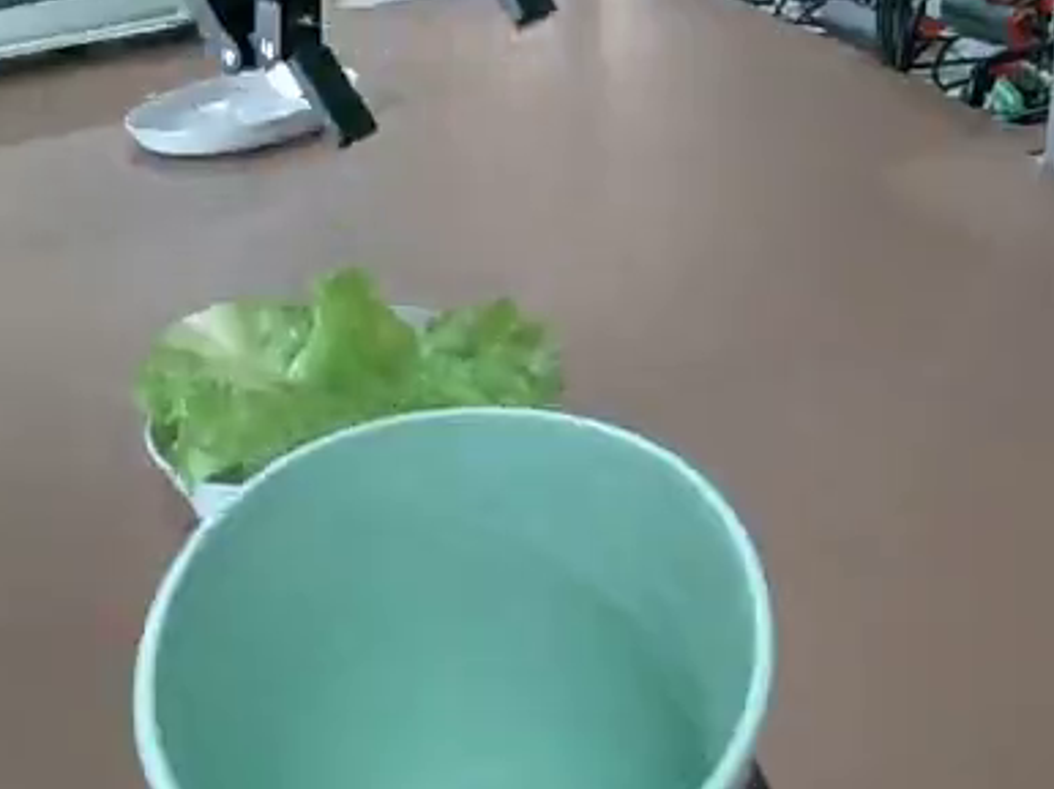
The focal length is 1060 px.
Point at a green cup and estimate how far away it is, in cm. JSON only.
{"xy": [454, 670], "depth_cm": 15.4}
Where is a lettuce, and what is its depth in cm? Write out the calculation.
Position in the image: (249, 378)
Edge pixels: (146, 410), (526, 318)
Size in pixels = sqrt((526 - 146)^2 + (410 - 318)^2) = 391 px
Physical size: about 13.2 cm
Distance = focal length * physical size / size in pixels = 1060 * 13.2 / 391 = 35.8 cm
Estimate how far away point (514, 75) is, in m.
0.87
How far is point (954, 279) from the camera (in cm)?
47.4
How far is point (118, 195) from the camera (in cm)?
72.4
